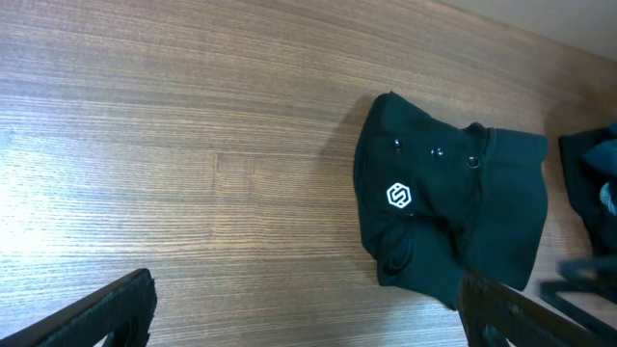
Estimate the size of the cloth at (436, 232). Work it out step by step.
Actual span ≈ 18.4 cm
Opposite edges: (419, 291), (468, 127)
Apparent span = √((468 − 419)² + (291 − 127)²) = 171 px
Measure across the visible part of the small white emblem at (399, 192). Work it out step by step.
Actual span ≈ 2.4 cm
Opposite edges: (399, 183), (399, 207)
Apparent span = 207 − 183 = 24 px
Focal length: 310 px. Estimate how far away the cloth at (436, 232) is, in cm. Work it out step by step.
Distance from the camera = focal length × actual span / apparent span = 310 × 18.4 / 171 = 33.4 cm
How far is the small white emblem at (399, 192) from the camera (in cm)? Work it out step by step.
Distance from the camera = focal length × actual span / apparent span = 310 × 2.4 / 24 = 31.0 cm
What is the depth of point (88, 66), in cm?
28.7
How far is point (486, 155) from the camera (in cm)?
30.4
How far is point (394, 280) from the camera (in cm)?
33.1
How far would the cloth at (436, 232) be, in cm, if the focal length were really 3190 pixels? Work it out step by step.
Distance from the camera = focal length × actual span / apparent span = 3190 × 18.4 / 171 = 343.3 cm
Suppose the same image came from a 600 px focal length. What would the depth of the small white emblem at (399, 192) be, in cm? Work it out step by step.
Distance from the camera = focal length × actual span / apparent span = 600 × 2.4 / 24 = 60.0 cm
